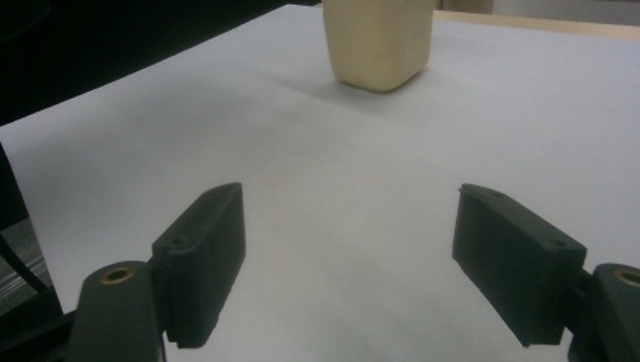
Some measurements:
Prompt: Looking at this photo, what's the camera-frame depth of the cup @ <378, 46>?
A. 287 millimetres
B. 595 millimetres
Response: A. 287 millimetres

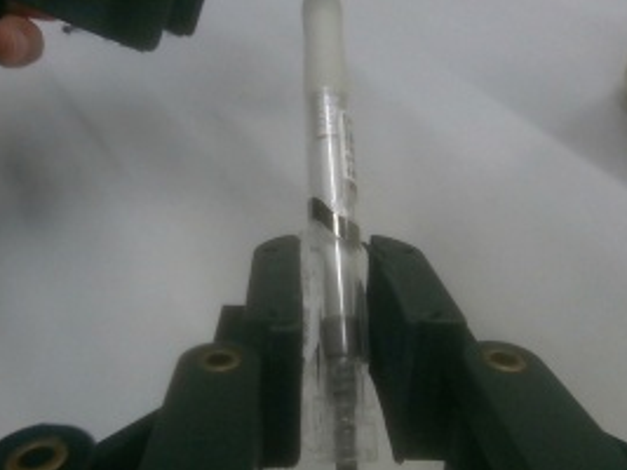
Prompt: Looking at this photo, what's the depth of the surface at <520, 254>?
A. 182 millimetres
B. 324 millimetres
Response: A. 182 millimetres

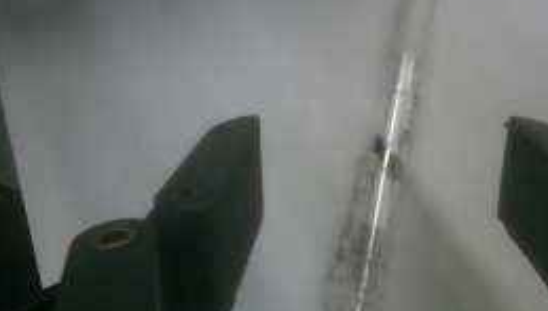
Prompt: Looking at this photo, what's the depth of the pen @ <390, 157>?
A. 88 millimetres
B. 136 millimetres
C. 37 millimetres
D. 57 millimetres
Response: B. 136 millimetres

